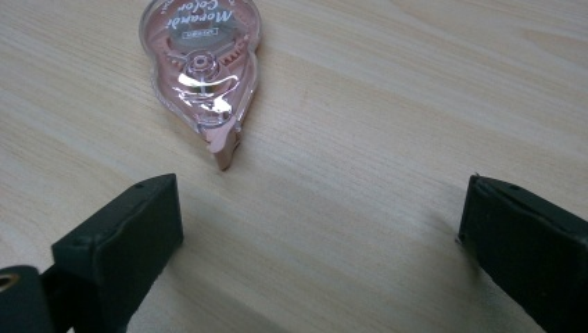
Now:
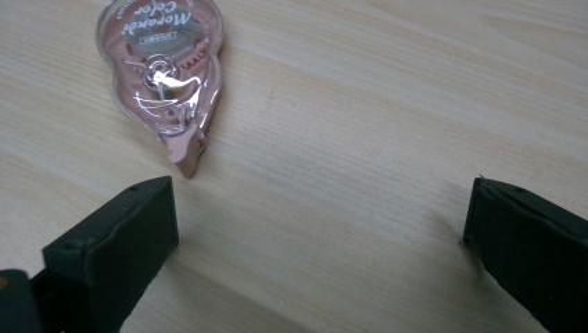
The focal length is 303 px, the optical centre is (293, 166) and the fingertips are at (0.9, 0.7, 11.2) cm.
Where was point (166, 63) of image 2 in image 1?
[207, 58]
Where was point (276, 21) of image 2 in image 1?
[312, 24]
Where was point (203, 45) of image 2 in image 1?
[242, 42]
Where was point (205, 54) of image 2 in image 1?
[243, 52]
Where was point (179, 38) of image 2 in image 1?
[220, 34]
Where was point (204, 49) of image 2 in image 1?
[243, 46]
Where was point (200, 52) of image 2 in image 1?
[238, 49]
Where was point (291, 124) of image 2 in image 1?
[325, 123]
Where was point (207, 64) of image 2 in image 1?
[245, 61]
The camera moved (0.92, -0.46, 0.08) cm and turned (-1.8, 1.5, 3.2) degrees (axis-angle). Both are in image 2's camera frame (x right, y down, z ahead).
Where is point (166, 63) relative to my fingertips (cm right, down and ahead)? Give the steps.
Match in image 1: (207, 58)
Lens distortion: small
With the camera's turn undone = (207, 58) rotated by (1.8, -1.5, -3.2) degrees = (191, 52)
Shift in x = 191 − 166 = 25 px
Pixels from centre = 191 − 293 = -102 px
Depth = (focal length × move right − pixels from centre × move ahead) ÷ shift = (303 × 0.92 − (-102) × 0.08) ÷ 25 = (278.76 − (-8.16)) ÷ 25 = 286.92 ÷ 25 = 11.5 cm
Right of the camera = (x − centre x) × depth ÷ focal length = (166 − 293) × 11.5 ÷ 303 = -4.8 cm
Down from the camera = (y − centre y) × depth ÷ focal length = (63 − 166) × 11.5 ÷ 303 = -3.9 cm
From the fingertips = (right, down, depth) − fingertips = (-4.8, -3.9, 11.5) − (0.9, 0.7, 11.2) = (-5.7, -4.6, 0.3) cm
Between the fingers? no
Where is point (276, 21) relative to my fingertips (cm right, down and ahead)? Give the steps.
Match in image 1: (312, 24)
Lens distortion: small
With the camera's turn undone = (312, 24) rotated by (1.8, -1.5, -3.2) degrees = (296, 12)
Shift in x = 296 − 276 = 20 px
Pixels from centre = 296 − 293 = 3 px
Depth = (focal length × move right − pixels from centre × move ahead) ÷ shift = (303 × 0.92 − 3 × 0.08) ÷ 20 = (278.76 − 0.24) ÷ 20 = 278.52 ÷ 20 = 13.9 cm
Right of the camera = (x − centre x) × depth ÷ focal length = (276 − 293) × 13.9 ÷ 303 = -0.8 cm
Down from the camera = (y − centre y) × depth ÷ focal length = (21 − 166) × 13.9 ÷ 303 = -6.7 cm
From the fingertips = (right, down, depth) − fingertips = (-0.8, -6.7, 13.9) − (0.9, 0.7, 11.2) = (-1.7, -7.4, 2.7) cm
Between the fingers? no
